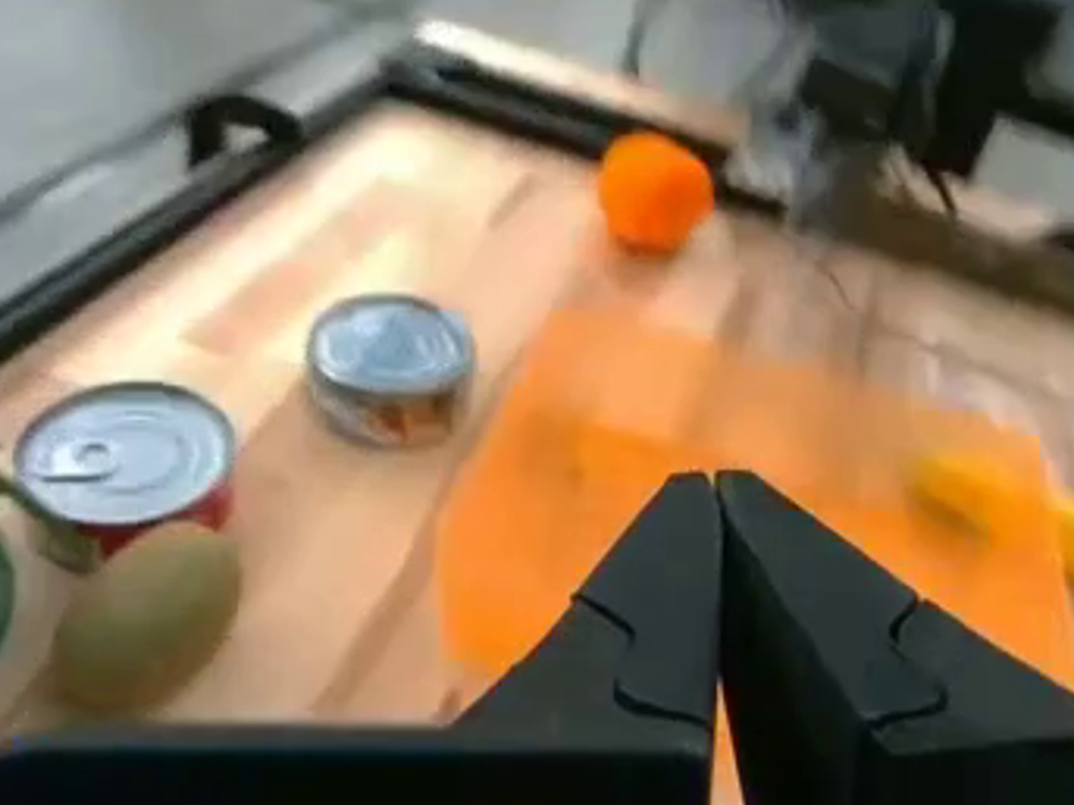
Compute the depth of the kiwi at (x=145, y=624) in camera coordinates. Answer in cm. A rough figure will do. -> About 35 centimetres.
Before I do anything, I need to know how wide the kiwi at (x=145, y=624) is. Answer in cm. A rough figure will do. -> About 5 centimetres.
